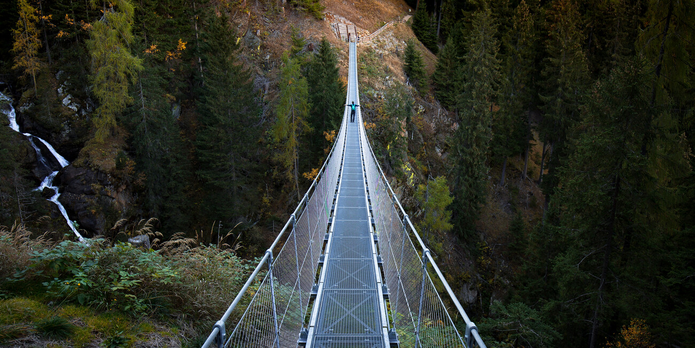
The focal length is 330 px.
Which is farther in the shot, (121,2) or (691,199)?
(121,2)

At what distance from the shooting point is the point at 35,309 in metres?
2.68

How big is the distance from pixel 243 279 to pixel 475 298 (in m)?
16.2

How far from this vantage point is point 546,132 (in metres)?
19.6

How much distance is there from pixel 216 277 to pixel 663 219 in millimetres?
9623

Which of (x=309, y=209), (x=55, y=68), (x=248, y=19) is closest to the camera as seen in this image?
(x=309, y=209)

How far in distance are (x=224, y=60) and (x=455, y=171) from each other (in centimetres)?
1332

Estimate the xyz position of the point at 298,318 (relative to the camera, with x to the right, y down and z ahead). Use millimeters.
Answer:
(-520, 1514, 3510)

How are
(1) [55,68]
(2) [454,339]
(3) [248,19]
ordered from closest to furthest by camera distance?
(2) [454,339]
(1) [55,68]
(3) [248,19]

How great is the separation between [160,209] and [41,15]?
34.6 ft

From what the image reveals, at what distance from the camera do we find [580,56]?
55.5 feet

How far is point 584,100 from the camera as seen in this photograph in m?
12.8

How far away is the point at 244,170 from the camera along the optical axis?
1812 cm

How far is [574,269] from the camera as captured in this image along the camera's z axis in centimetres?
827

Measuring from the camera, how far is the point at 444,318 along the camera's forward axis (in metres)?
2.43

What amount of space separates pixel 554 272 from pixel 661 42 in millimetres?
7331

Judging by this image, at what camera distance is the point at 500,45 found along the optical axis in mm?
24031

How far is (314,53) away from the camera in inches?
877

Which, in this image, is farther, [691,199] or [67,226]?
[67,226]

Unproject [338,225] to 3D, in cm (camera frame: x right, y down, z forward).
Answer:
(-18, 102, 663)

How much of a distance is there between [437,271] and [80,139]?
18520 millimetres

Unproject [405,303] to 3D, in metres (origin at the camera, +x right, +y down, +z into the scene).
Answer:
(0.64, 1.43, 3.69)
